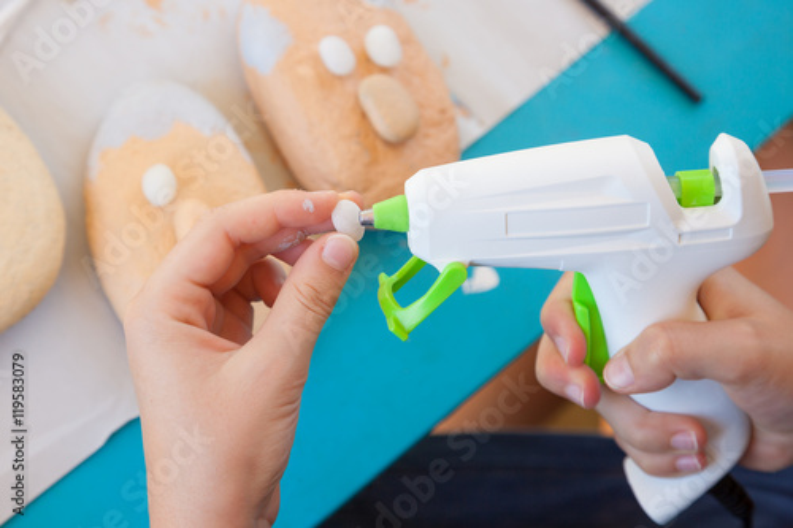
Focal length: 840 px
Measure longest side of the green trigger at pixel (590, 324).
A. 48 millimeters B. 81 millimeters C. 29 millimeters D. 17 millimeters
A
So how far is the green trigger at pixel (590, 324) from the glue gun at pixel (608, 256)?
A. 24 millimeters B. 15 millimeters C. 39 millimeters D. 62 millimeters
D
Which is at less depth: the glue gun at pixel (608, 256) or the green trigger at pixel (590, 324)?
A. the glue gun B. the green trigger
A
